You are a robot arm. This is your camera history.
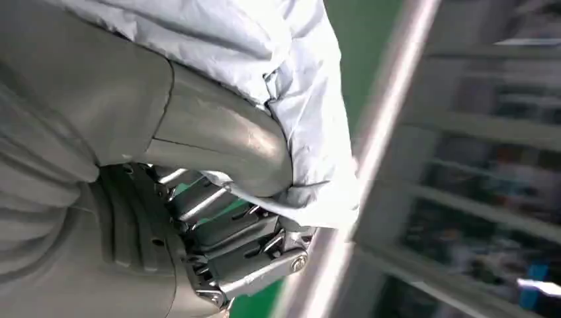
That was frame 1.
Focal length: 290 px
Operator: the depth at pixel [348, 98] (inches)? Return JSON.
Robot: {"answer_in": 23.6}
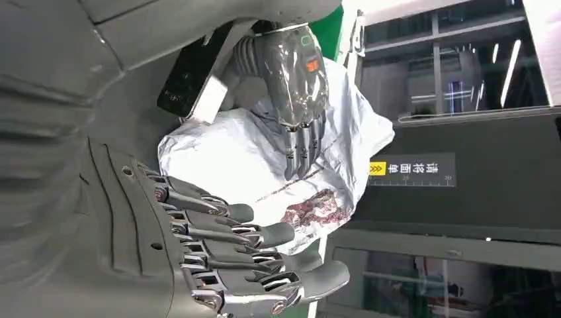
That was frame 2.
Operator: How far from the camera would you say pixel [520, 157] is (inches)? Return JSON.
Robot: {"answer_in": 13.3}
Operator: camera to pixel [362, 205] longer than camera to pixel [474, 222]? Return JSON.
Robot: {"answer": true}
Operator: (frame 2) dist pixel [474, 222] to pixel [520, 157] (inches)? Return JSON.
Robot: {"answer_in": 4.0}
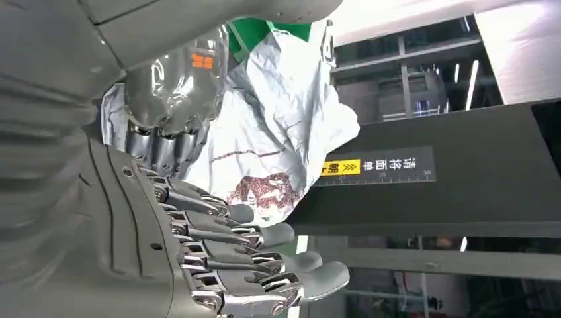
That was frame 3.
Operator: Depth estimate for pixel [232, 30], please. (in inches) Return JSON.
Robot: {"answer_in": 19.1}
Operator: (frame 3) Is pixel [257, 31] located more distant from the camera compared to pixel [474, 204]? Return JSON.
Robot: {"answer": true}
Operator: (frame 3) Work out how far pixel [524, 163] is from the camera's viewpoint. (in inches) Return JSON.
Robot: {"answer_in": 11.5}
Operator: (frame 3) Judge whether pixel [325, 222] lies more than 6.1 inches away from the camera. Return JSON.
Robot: {"answer": true}
